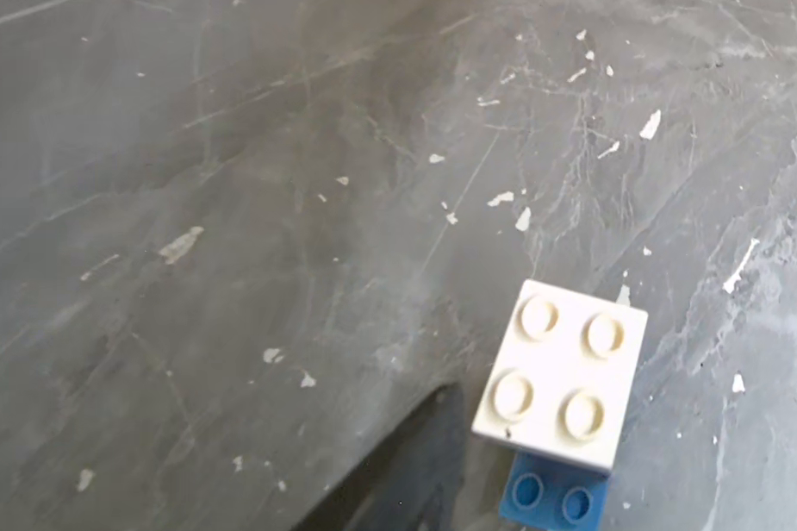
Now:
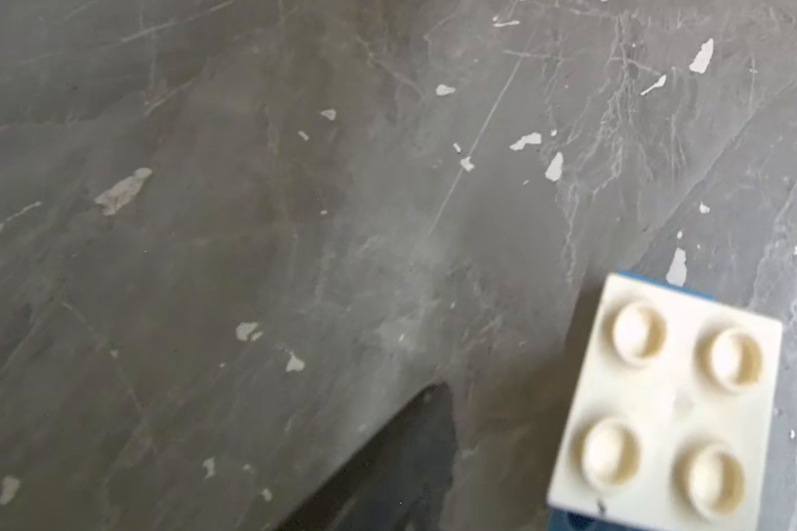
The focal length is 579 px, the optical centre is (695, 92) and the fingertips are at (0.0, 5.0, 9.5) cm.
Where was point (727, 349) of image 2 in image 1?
[604, 329]
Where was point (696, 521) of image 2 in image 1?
[572, 442]
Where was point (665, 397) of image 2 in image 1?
[557, 361]
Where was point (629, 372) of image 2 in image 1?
[533, 344]
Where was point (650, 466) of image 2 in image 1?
[542, 406]
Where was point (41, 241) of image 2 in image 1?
[117, 285]
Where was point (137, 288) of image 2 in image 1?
[188, 321]
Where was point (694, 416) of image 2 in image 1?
[576, 373]
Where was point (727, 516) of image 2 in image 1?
[592, 438]
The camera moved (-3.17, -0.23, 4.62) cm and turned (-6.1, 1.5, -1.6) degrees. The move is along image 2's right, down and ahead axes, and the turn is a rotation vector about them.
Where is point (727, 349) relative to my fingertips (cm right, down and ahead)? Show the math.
In image 1: (604, 329)
Lens distortion: small
With the camera's turn undone = (604, 329) rotated by (6.1, -1.5, 1.6) degrees = (586, 258)
Disparity in x = 586 - 727 = -141 px
Pixels from centre = 586 - 695 = -109 px
Depth = (focal length × move right - pixels from centre × move ahead) / disparity = (579 × (-3.17) - (-109) × 4.62) / (-141) = (-1835.43 - (-503.58)) / (-141) = -1331.85 / (-141) = 9.4 cm
Right of the camera ≈ 0.5 cm
Down from the camera ≈ 4.0 cm
Offset = (right, down, depth) - fingertips = (0.5, 4.0, 9.4) - (0.0, 5.0, 9.5) = (0.5, -1.0, -0.1) cm
Between the fingers? yes
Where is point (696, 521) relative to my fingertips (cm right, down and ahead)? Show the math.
In image 1: (572, 442)
Lens distortion: small
With the camera's turn undone = (572, 442) rotated by (6.1, -1.5, 1.6) degrees = (555, 361)
Disparity in y = 361 - 521 = -160 px
Pixels from centre = 361 - 92 = 269 px
Depth = (focal length × move down - pixels from centre × move ahead) / disparity = (579 × (-0.23) - 269 × 4.62) / (-160) = (-133.17 - 1242.78) / (-160) = -1375.95 / (-160) = 8.6 cm
Right of the camera ≈ 0.0 cm
Down from the camera ≈ 6.0 cm
Offset = (right, down, depth) - fingertips = (0.0, 6.0, 8.6) - (0.0, 5.0, 9.5) = (0.0, 1.0, -0.9) cm
Between the fingers? yes
